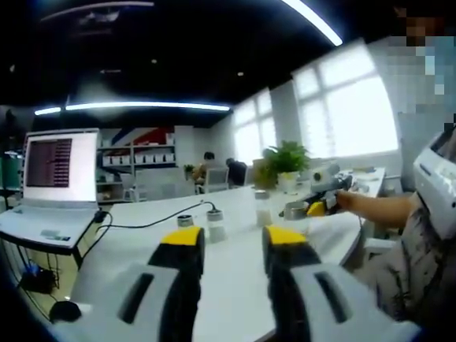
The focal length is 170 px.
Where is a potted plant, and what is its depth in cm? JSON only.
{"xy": [288, 159], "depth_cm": 115.0}
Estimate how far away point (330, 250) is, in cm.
28.1
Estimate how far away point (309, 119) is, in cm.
268.8
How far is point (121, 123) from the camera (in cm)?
444.0
